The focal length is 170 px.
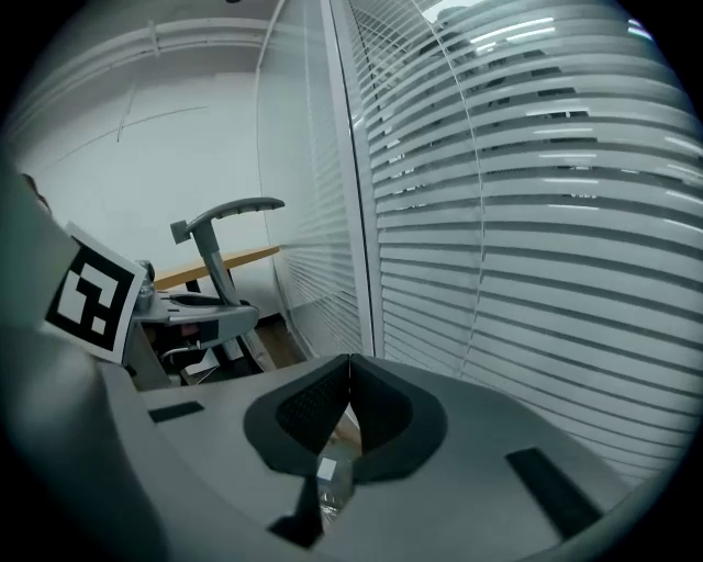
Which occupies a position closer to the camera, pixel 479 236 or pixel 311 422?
pixel 311 422

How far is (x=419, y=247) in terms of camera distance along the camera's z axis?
185mm

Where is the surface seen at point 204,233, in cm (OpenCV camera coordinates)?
(-14.4, -4.3, 12.5)

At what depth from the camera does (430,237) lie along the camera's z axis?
6.72 inches

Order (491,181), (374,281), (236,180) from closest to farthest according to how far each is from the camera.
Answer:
(491,181) → (374,281) → (236,180)

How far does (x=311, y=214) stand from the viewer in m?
0.414

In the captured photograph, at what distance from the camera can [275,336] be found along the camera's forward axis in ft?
3.609

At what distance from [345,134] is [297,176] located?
0.277 m

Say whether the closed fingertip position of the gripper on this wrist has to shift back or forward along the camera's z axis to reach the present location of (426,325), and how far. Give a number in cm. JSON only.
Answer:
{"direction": "forward", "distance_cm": 9.6}

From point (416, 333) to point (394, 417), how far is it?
0.562 ft

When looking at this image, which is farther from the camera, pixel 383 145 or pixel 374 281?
pixel 374 281

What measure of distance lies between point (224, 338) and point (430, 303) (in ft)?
0.743

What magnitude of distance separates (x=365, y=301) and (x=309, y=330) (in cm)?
52.6

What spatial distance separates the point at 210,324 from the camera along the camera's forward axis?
4.56 inches

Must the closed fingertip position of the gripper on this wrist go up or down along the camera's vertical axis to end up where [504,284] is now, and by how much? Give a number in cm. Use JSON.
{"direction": "up", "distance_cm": 4.7}

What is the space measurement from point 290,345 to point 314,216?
3.014ft

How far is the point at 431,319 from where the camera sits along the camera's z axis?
7.68 inches

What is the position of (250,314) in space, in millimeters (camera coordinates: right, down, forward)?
(-111, 40, 160)

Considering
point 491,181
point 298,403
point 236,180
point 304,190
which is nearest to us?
point 298,403

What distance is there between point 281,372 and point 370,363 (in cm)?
5.0

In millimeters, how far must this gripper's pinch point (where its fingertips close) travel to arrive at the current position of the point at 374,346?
220

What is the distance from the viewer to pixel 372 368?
85mm

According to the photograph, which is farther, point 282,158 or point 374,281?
point 282,158

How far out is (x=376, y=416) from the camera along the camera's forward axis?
74 millimetres

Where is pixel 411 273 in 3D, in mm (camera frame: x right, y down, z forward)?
(73, -5, 205)

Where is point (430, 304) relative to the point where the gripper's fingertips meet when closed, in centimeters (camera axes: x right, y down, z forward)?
(10.1, -2.0, 8.5)

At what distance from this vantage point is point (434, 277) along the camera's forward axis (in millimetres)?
178
